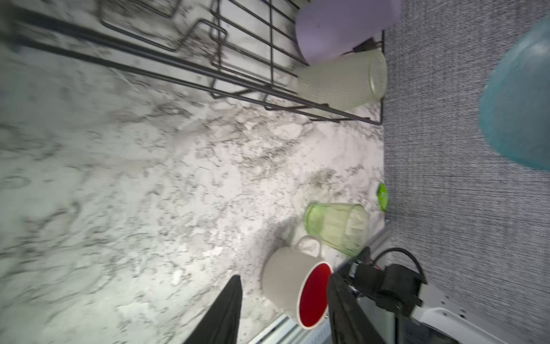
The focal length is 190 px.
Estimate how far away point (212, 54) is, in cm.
23.2
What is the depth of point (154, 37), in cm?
19.1
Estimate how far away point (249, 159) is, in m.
0.28
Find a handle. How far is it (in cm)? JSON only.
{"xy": [302, 239], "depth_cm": 32.7}
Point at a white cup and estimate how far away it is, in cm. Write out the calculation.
Pixel: (296, 274)
Edge pixels: (279, 307), (322, 259)
Size in pixels = √((322 − 279)² + (307 − 259)²) = 64 px
True size ≈ 8.5 cm
Distance from the camera = focal length × true size / size in pixels = 190 × 8.5 / 64 = 25.2 cm
